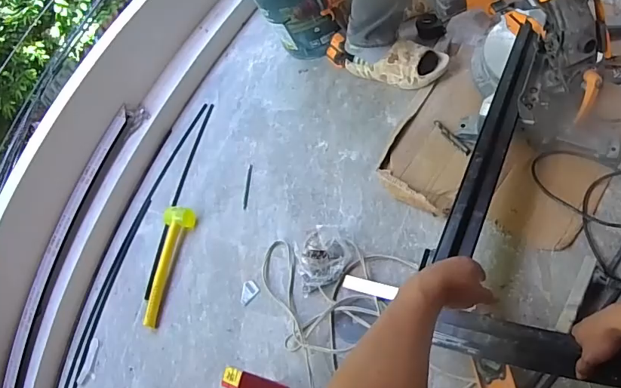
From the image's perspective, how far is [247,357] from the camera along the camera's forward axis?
0.886 metres

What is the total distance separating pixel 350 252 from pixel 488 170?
296 millimetres

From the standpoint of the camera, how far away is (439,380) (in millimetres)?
706

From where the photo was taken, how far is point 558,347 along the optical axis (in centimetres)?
53.5

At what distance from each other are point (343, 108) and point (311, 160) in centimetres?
15.8

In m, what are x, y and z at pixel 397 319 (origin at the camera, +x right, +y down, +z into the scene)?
(0.082, 0.126, 0.451)

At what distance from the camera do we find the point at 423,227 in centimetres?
86.0

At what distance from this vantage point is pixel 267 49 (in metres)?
1.401

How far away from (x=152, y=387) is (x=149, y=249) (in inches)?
13.94

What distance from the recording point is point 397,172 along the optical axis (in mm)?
938

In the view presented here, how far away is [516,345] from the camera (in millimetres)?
564

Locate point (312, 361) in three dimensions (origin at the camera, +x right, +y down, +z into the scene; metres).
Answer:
(-0.013, 0.300, 0.813)

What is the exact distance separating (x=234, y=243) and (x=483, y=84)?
2.149 ft

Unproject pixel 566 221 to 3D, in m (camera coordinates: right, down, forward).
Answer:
(0.445, 0.055, 0.726)

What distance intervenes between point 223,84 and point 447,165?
0.806m

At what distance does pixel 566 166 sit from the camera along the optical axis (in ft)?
2.534

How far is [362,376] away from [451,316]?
1.026 feet

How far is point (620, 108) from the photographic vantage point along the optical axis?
75.9 cm
